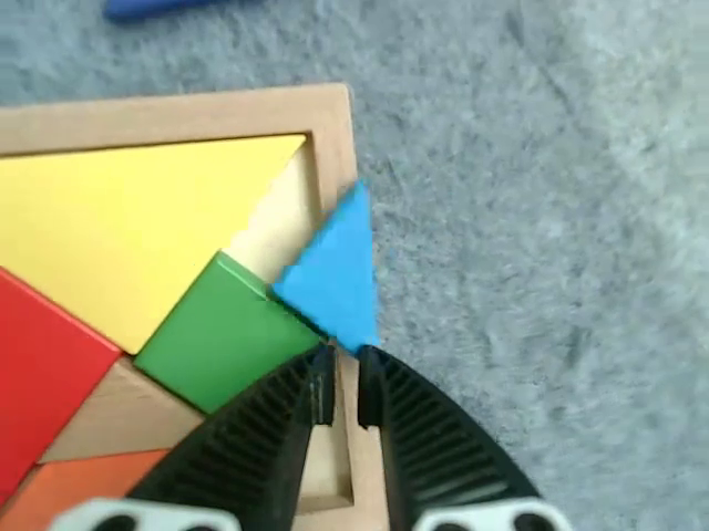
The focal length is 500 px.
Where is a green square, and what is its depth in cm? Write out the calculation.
Position in the image: (223, 333)
Endpoints: (186, 401), (269, 296)
Span in pixels = √((269 - 186)² + (401 - 296)²) = 134 px
Actual span ≈ 3.5 cm
Distance = focal length · actual span / span in pixels = 500 · 3.5 / 134 = 13.1 cm
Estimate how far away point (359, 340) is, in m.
0.13
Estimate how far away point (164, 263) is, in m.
0.12
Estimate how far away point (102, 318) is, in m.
0.12
